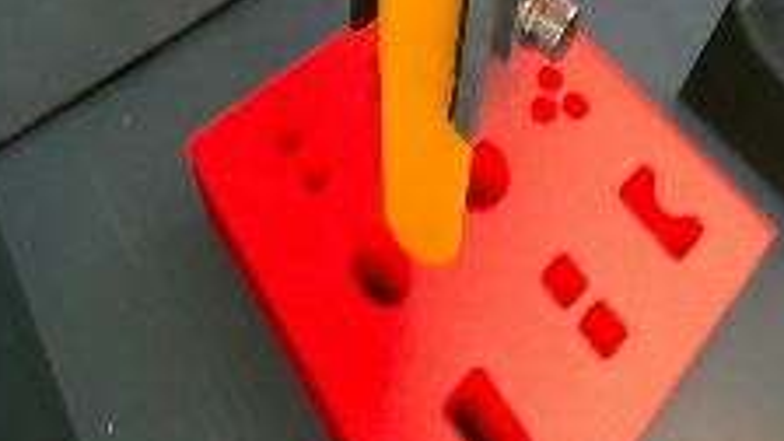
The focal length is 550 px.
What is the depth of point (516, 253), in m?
0.279
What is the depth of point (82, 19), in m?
0.358
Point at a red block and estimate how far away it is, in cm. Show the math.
Location: (481, 306)
Edges: (309, 390), (705, 159)
Size in the image = √((705 - 309)² + (390 - 159)²) = 458 px
True size ≈ 24.0 cm
Distance from the camera = focal length · true size / size in the image = 550 · 24.0 / 458 = 28.8 cm
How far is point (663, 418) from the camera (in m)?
0.298
